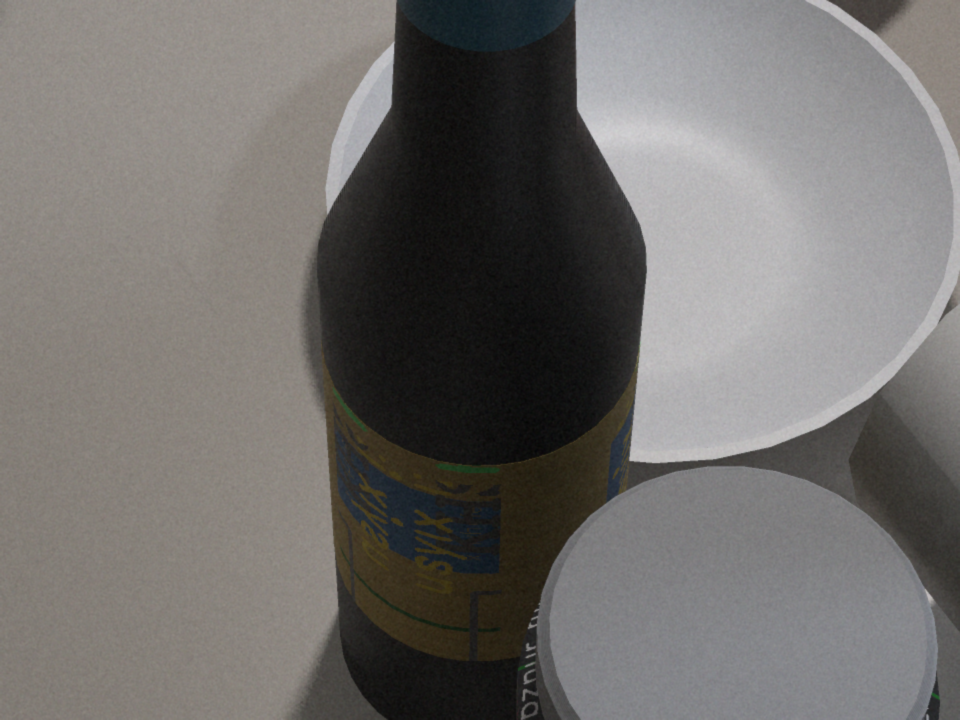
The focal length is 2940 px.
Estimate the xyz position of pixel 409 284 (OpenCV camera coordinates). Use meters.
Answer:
(-0.012, -0.013, 0.507)

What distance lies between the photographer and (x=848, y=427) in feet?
2.23

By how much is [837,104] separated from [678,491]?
0.24 metres

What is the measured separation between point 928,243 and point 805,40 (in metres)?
0.07

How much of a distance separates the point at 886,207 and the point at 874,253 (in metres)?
0.01

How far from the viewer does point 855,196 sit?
2.301ft

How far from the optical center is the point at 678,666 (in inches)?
18.58

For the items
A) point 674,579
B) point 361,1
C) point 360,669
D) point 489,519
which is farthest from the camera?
point 361,1

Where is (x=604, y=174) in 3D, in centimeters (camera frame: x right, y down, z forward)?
(2.2, -3.2, 51.4)

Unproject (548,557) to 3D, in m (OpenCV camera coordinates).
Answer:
(0.013, 0.038, 0.570)

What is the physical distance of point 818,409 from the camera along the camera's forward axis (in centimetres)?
65.1

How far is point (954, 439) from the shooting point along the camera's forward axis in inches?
21.03

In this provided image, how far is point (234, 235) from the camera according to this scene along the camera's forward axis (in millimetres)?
708

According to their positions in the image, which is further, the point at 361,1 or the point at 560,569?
the point at 361,1

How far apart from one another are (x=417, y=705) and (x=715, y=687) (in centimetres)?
16.0

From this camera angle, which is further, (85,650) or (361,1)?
(361,1)

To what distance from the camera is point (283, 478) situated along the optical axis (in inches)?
26.36

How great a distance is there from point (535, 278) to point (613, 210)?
22 millimetres

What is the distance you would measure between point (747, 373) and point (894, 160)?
0.210 ft

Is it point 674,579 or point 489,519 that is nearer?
point 674,579

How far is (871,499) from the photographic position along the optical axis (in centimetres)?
56.3

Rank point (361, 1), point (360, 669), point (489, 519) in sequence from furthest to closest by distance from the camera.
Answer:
1. point (361, 1)
2. point (360, 669)
3. point (489, 519)

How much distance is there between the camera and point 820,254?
0.70 metres
